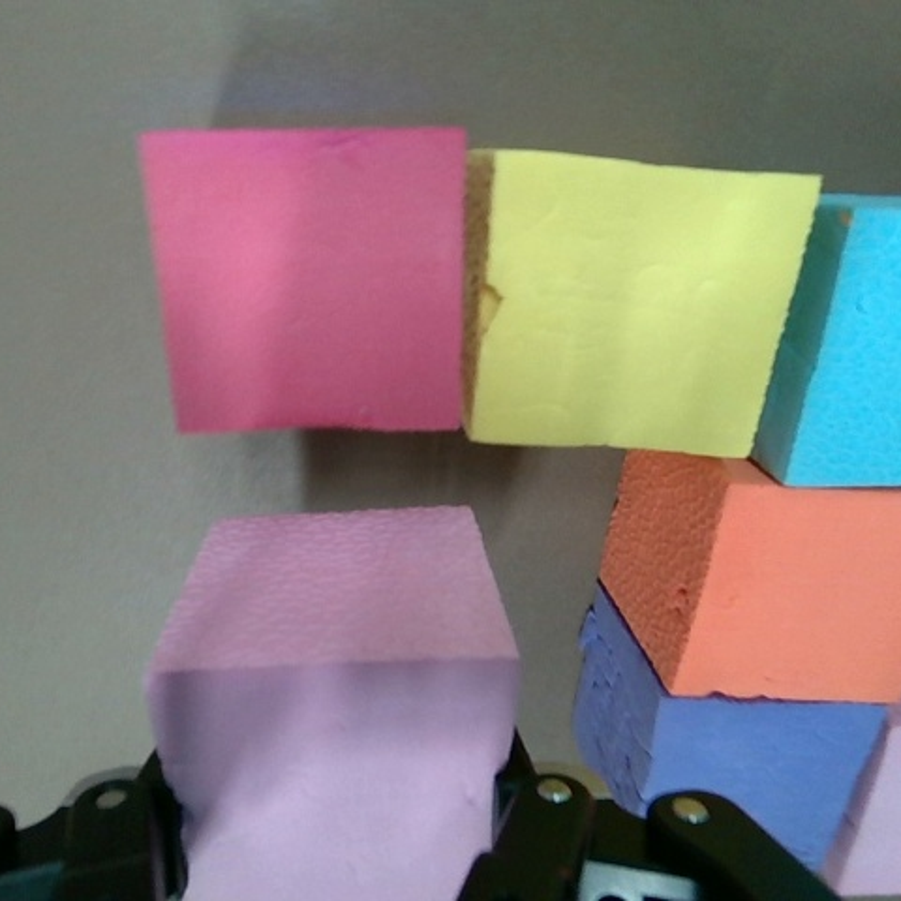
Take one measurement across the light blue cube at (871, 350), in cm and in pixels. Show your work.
Physical size ≈ 6.0 cm
Edge pixels: (870, 487), (874, 198)
Size in the image = √((874 - 870)² + (487 - 198)²) = 289 px
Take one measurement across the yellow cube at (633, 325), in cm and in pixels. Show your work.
Physical size ≈ 5.6 cm
Edge pixels: (625, 448), (646, 163)
Size in the image = √((646 - 625)² + (448 - 163)²) = 286 px
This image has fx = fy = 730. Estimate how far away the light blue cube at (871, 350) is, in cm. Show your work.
Distance = focal length · physical size / size in the image = 730 · 6.0 / 289 = 15.2 cm
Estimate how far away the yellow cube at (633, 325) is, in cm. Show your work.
Distance = focal length · physical size / size in the image = 730 · 5.6 / 286 = 14.3 cm
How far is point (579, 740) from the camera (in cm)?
25.4
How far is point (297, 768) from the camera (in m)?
0.119
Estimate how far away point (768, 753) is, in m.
0.190
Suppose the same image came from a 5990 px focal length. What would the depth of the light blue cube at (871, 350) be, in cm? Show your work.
Distance = focal length · physical size / size in the image = 5990 · 6.0 / 289 = 124.4 cm
